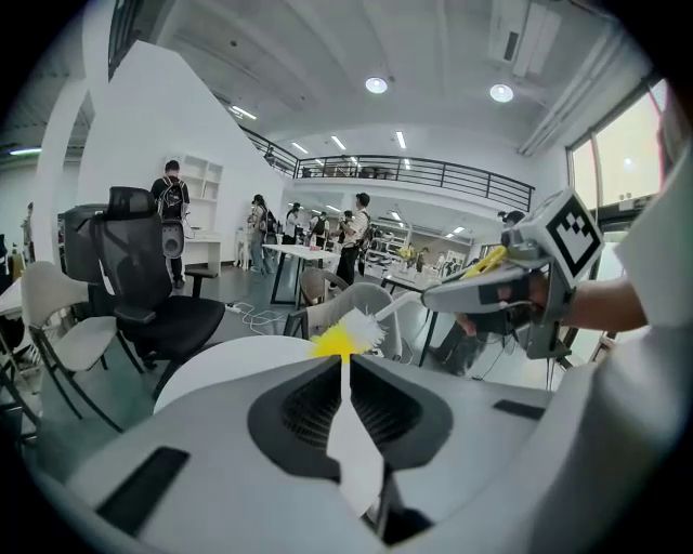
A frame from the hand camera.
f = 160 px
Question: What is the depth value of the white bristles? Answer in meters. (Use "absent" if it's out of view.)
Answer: approximately 0.20 m

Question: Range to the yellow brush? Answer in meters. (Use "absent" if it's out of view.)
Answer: approximately 0.20 m

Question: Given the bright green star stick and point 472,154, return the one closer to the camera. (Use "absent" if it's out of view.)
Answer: absent

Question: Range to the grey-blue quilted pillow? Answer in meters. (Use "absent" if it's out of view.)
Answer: absent

